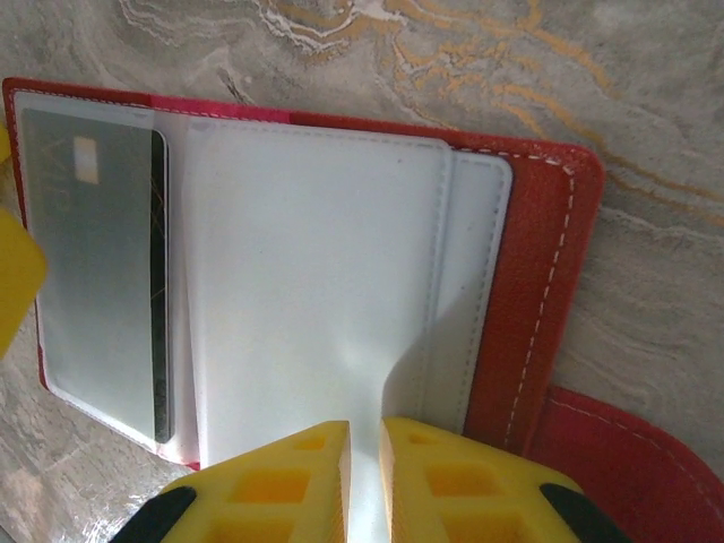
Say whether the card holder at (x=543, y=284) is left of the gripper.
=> no
